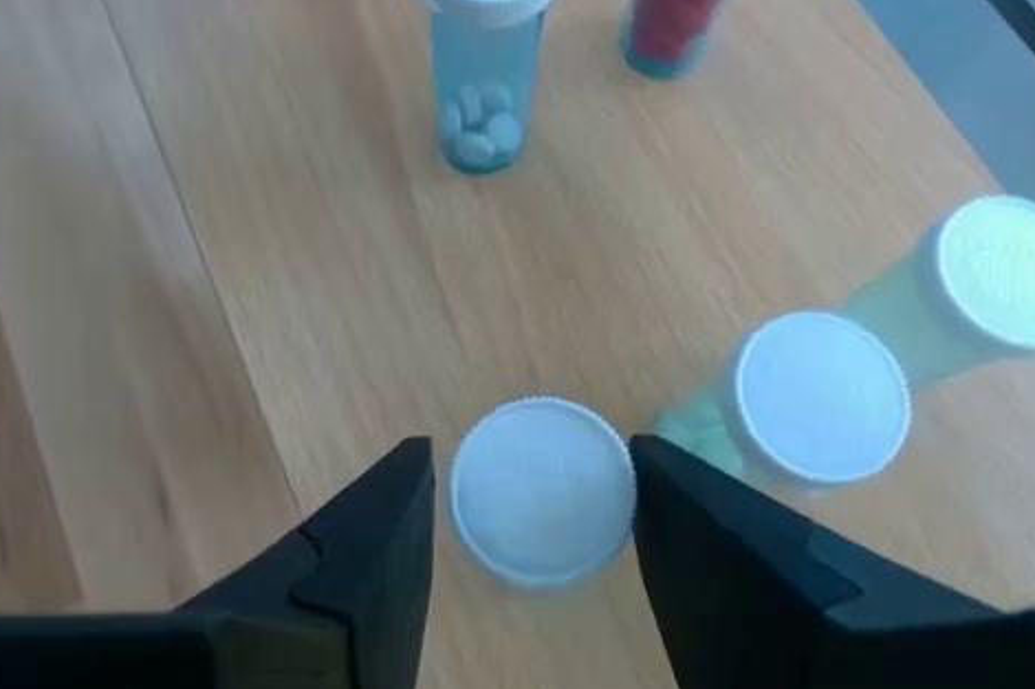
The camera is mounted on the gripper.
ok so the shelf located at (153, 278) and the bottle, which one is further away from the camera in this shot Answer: Of the shelf and the bottle, the one farther from the camera is the shelf.
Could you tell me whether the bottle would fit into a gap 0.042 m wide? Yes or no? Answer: Yes.
